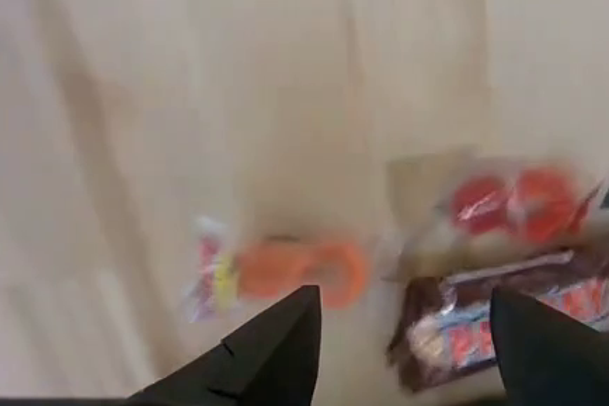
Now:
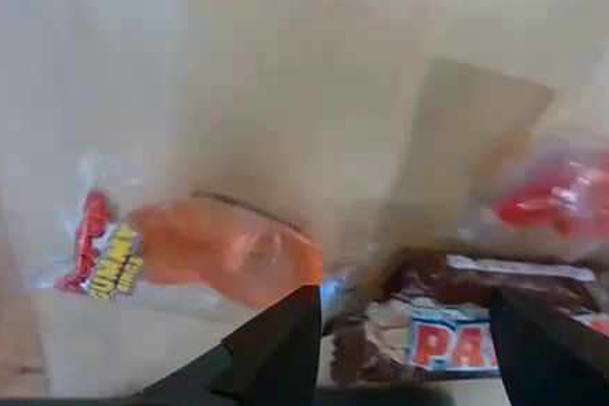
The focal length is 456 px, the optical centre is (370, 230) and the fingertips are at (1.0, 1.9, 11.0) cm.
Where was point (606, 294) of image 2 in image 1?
[592, 264]
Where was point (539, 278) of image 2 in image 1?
[526, 271]
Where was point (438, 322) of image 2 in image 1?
[460, 325]
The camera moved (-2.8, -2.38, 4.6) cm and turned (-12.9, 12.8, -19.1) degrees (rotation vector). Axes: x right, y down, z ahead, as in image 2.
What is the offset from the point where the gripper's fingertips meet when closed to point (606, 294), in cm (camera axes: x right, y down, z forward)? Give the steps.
In image 1: (592, 264)
Lens distortion: small
Without the rotation = (592, 264) rotated by (12.9, -12.8, 19.1) degrees = (472, 213)
Shift in x = 472 - 606 = -134 px
Pixels from centre = 472 - 370 = 102 px
Depth = (focal length * move right - pixels from centre * move ahead) / shift = (456 * (-2.8) - 102 * 4.6) / (-134) = (-1276.8 - 469.2) / (-134) = -1746 / (-134) = 13.0 cm
Right of the camera = (x - centre x) * depth / focal length = (606 - 370) * 13.0 / 456 = 6.7 cm
Down from the camera = (y - centre y) * depth / focal length = (294 - 230) * 13.0 / 456 = 1.8 cm
From the fingertips = (right, down, depth) - fingertips = (6.7, 1.8, 13.0) - (1.0, 1.9, 11.0) = (5.7, -0.1, 2.0) cm
Between the fingers? no
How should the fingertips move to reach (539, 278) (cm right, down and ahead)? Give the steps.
In image 1: (526, 271)
Lens distortion: small
Without the rotation = (526, 271) rotated by (12.9, -12.8, 19.1) degrees = (416, 200)
Shift in x = 416 - 539 = -123 px
Pixels from centre = 416 - 370 = 46 px
Depth = (focal length * move right - pixels from centre * move ahead) / shift = (456 * (-2.8) - 46 * 4.6) / (-123) = (-1276.8 - 211.6) / (-123) = -1488.4 / (-123) = 12.1 cm
Right of the camera = (x - centre x) * depth / focal length = (539 - 370) * 12.1 / 456 = 4.5 cm
Down from the camera = (y - centre y) * depth / focal length = (278 - 230) * 12.1 / 456 = 1.3 cm
From the fingertips = (right, down, depth) - fingertips = (4.5, 1.3, 12.1) - (1.0, 1.9, 11.0) = (3.5, -0.6, 1.1) cm
Between the fingers? maybe
